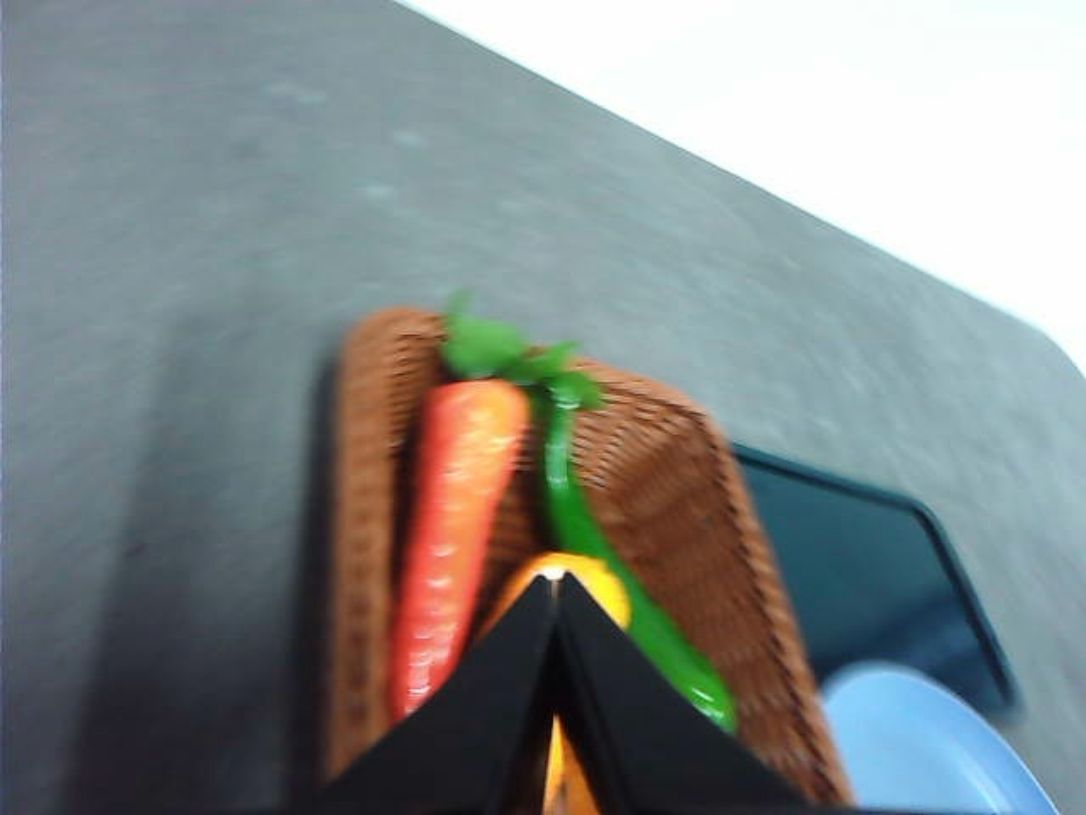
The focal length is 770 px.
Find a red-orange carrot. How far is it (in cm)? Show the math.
Position in the image: (472, 420)
Edges: (390, 712), (486, 379)
Size in pixels = √((486 - 390)² + (712 - 379)²) = 347 px
Real size ≈ 12.4 cm
Distance = focal length · real size / size in pixels = 770 · 12.4 / 347 = 27.5 cm
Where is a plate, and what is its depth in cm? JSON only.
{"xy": [918, 747], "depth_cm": 42.1}
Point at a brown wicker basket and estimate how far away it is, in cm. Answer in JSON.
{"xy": [657, 467], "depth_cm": 39.8}
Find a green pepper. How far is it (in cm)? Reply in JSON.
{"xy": [579, 533], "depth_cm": 33.6}
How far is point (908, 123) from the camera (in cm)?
82.1
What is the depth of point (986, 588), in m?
0.576
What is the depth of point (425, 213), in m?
0.490
